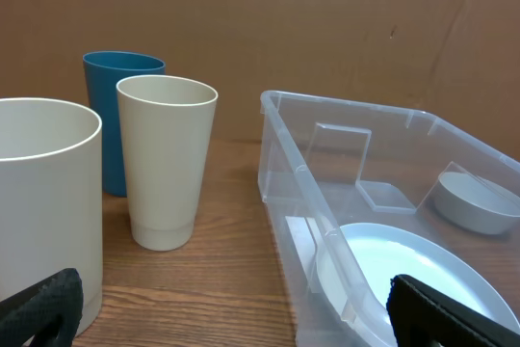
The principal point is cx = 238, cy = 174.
Question: Please determine the vector pointing from the gripper's fingertips to the dark blue cup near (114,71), with components in cm along the camera axes (x right, y down, z forward).
Answer: (-12.4, -13.7, 21.9)

